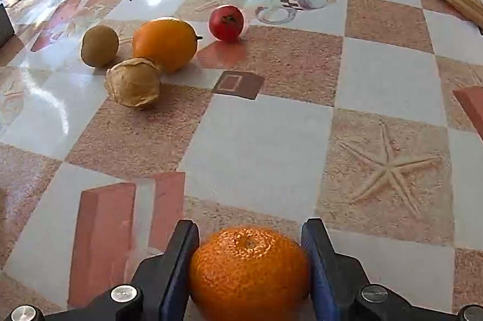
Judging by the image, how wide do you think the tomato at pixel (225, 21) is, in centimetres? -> 2.2 centimetres
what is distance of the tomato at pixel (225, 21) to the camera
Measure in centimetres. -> 20.1 centimetres
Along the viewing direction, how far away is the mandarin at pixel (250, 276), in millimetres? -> 86 millimetres
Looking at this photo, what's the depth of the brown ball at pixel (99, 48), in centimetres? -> 19.2 centimetres
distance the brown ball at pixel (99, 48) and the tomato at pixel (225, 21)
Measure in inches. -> 3.2 inches
